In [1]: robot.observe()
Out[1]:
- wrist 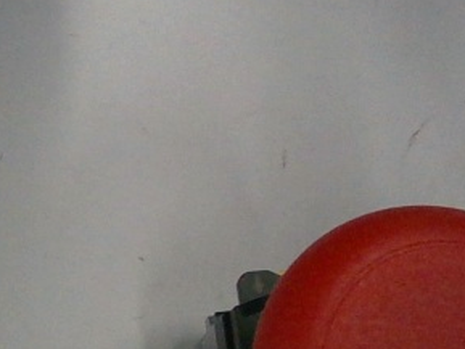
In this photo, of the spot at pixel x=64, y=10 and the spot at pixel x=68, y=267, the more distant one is the spot at pixel x=64, y=10.
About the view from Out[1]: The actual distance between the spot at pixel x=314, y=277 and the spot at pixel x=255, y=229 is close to 6.6 centimetres.
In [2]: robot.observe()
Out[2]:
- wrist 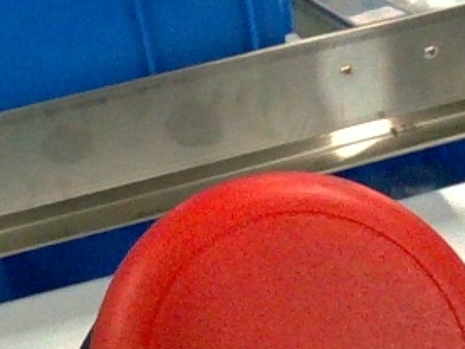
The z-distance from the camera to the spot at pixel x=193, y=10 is 40.5 centimetres.
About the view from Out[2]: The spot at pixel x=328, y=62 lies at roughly 43.4 centimetres from the camera.
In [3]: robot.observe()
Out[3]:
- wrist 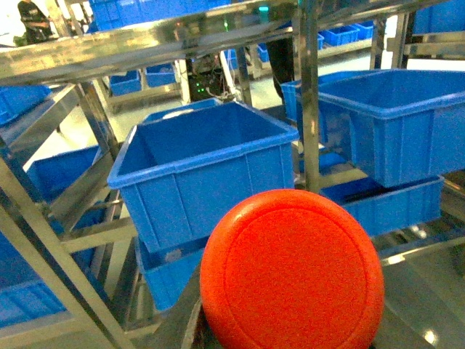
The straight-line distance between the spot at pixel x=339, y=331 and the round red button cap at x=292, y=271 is 1.5 centimetres.
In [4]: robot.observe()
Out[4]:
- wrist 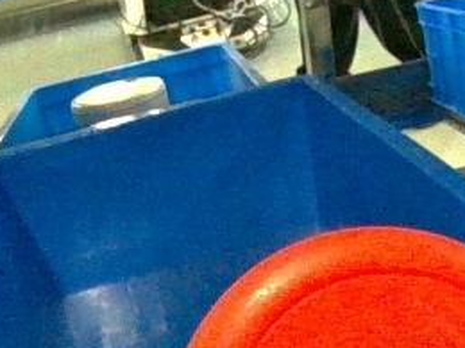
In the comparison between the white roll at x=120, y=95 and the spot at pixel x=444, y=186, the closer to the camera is the spot at pixel x=444, y=186.
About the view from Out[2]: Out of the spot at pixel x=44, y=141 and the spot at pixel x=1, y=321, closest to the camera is the spot at pixel x=44, y=141.
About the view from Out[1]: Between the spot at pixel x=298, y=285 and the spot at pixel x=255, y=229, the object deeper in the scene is the spot at pixel x=255, y=229.
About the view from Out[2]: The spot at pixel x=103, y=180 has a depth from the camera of 42.4 centimetres.
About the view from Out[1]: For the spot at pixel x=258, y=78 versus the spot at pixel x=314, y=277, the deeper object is the spot at pixel x=258, y=78.
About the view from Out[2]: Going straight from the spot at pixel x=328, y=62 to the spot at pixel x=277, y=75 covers 3.4 centimetres.
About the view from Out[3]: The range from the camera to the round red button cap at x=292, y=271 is 6.4 centimetres.
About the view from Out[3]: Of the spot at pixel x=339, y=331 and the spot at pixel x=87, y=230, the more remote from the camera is the spot at pixel x=87, y=230.
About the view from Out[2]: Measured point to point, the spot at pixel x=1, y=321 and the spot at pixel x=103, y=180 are 16.4 centimetres apart.
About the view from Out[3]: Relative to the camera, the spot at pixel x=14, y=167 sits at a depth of 61.4 centimetres.
